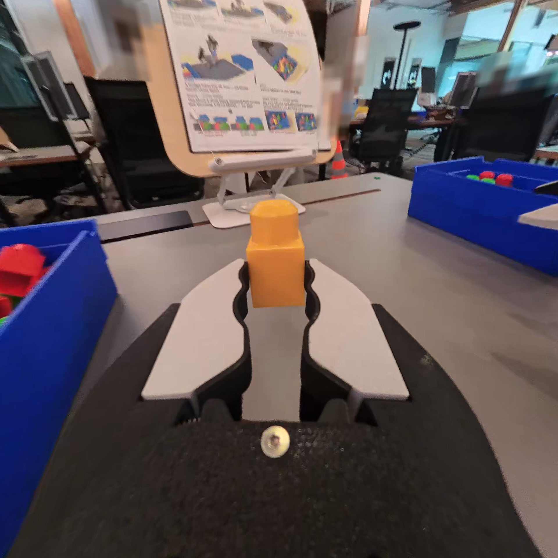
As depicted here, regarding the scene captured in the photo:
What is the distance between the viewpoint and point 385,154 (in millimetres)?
2713

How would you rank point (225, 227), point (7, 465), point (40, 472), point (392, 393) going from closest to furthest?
1. point (392, 393)
2. point (7, 465)
3. point (40, 472)
4. point (225, 227)

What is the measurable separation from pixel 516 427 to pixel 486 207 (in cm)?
34.1

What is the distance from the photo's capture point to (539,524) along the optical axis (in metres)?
0.141

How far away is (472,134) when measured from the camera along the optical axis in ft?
5.842

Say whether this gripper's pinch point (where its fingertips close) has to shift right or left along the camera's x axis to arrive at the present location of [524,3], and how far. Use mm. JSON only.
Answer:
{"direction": "right", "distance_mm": 4869}

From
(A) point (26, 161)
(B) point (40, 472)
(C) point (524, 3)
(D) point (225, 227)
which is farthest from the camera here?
(C) point (524, 3)

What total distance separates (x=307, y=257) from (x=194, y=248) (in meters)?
0.208

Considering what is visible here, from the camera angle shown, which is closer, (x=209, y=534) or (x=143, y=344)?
(x=209, y=534)

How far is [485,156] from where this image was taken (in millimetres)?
1764

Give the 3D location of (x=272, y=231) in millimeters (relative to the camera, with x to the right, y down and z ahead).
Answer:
(-3, -24, 119)

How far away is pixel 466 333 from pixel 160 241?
1.631ft

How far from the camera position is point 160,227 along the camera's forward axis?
51.0cm

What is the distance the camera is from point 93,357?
24.4 centimetres

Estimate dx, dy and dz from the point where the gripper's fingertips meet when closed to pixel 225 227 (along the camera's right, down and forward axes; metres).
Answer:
(-0.111, -0.100, 0.350)

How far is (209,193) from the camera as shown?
3.115 meters

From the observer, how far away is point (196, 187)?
1.631 metres

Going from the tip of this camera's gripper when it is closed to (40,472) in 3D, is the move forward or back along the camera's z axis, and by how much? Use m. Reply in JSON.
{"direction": "forward", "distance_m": 0.019}

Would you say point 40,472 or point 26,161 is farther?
point 26,161

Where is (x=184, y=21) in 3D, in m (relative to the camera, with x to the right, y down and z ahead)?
(-0.155, -0.423, 0.384)

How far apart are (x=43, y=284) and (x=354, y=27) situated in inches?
269.73

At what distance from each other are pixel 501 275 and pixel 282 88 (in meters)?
0.491

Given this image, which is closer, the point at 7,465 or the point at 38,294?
the point at 7,465

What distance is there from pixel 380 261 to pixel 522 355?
196 mm

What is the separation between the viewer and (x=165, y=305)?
0.307 meters

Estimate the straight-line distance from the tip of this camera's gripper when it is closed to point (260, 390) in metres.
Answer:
0.131

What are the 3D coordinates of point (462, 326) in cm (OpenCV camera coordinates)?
(21.0, 5.5, 26.7)
